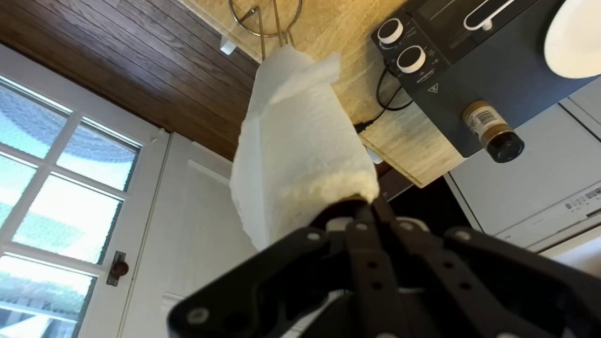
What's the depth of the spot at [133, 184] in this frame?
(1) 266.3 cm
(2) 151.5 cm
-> (2)
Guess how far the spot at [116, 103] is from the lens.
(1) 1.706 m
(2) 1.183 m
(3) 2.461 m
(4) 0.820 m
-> (1)
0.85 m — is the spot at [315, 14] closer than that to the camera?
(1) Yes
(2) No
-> (1)
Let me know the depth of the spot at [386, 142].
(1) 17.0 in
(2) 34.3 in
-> (2)
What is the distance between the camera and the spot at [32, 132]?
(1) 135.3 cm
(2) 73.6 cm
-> (1)
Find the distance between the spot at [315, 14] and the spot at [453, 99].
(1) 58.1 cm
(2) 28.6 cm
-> (2)
